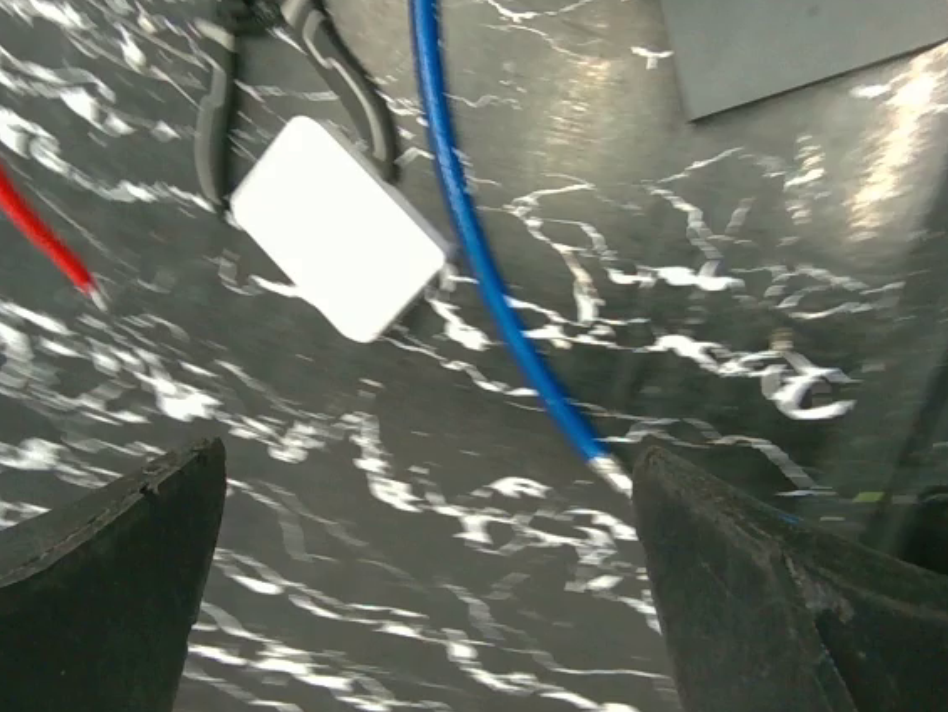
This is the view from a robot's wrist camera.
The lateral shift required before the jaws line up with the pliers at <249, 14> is 9.6 cm to the left.
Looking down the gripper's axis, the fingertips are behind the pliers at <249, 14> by 30.3 cm.
